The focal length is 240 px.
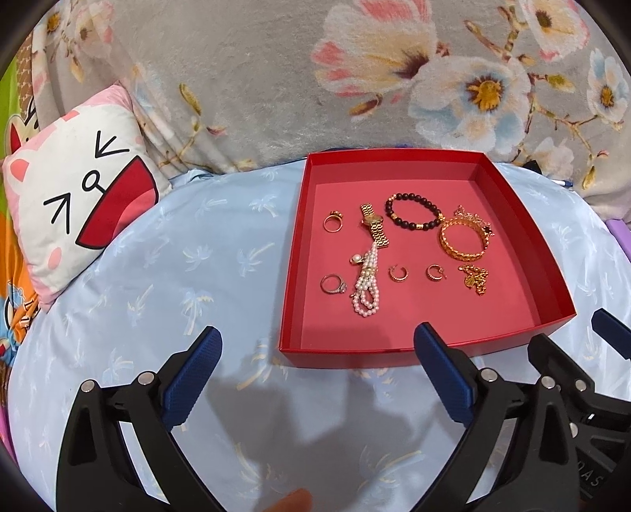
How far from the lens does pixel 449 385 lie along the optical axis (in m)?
0.07

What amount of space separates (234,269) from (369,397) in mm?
186

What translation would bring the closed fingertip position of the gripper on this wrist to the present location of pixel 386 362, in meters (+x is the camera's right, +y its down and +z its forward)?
(0.049, 0.038, 0.019)

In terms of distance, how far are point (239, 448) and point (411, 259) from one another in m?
0.22

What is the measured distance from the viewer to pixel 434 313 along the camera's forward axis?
18.7 centimetres

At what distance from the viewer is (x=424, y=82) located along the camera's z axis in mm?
257

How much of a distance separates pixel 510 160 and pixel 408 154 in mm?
260

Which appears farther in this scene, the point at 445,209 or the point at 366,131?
the point at 366,131

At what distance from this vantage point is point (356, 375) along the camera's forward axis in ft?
0.54

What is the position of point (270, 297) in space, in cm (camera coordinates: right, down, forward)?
(-4.3, 3.9, 22.4)

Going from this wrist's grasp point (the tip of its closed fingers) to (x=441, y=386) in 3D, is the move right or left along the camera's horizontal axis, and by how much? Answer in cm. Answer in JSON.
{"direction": "right", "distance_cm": 4.8}

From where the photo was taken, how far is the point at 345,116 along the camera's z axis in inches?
13.12

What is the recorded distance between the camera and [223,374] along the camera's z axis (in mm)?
171

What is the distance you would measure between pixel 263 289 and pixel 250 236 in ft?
0.27

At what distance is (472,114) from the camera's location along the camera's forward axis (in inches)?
10.80

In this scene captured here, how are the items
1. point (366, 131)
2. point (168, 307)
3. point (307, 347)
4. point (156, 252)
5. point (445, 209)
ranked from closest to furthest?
point (307, 347), point (168, 307), point (445, 209), point (156, 252), point (366, 131)

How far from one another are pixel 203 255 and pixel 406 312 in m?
0.23

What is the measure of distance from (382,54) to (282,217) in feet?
0.88

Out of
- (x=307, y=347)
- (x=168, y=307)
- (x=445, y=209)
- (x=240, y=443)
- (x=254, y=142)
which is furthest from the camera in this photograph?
(x=254, y=142)

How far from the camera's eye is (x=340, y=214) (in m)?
0.26

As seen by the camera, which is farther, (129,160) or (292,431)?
(129,160)

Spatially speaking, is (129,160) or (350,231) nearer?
(350,231)

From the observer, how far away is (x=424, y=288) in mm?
203

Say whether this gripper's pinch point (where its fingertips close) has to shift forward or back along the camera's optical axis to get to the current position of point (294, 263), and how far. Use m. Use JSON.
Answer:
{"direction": "forward", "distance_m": 0.057}

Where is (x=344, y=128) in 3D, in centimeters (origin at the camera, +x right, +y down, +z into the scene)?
(4.6, -20.6, 35.5)

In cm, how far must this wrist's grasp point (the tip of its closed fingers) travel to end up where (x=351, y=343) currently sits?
6.9

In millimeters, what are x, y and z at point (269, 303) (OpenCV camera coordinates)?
(-43, 44, 220)
